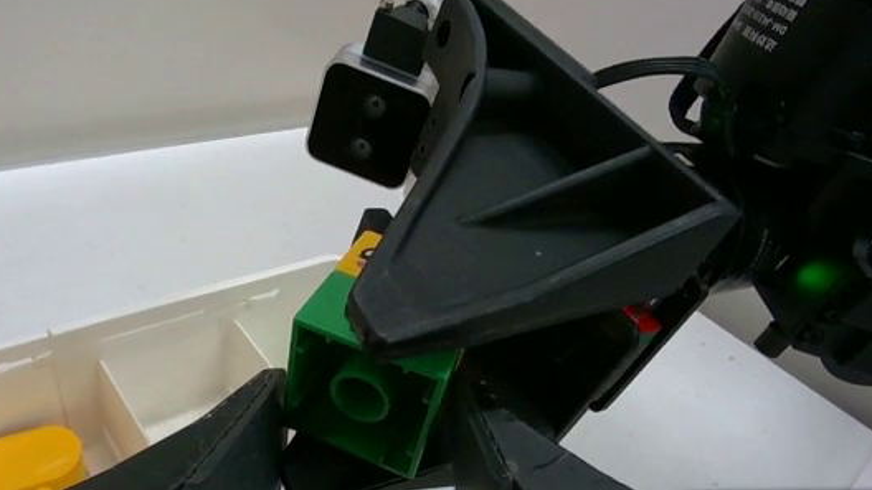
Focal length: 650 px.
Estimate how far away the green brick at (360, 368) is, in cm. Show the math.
Real size ≈ 3.2 cm
Edges: (293, 339), (439, 403)
Size in the image = sqrt((439 - 293)^2 + (403 - 339)^2) = 159 px
Depth = focal length * real size / size in the image = 650 * 3.2 / 159 = 13.1 cm
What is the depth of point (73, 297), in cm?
49.7
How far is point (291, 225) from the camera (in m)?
0.646
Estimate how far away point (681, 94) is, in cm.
21.0
